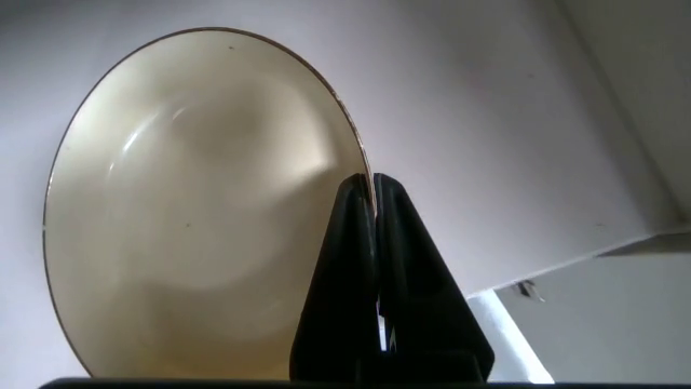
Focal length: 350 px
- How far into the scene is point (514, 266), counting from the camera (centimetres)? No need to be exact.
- It's roughly 16 centimetres from the lens.
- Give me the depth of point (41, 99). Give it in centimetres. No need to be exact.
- 19 centimetres from the camera.
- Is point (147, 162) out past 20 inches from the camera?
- No
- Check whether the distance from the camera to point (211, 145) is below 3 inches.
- No
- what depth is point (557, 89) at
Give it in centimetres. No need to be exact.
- Roughly 16 centimetres from the viewpoint.
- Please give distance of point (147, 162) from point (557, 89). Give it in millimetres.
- Around 191 millimetres.
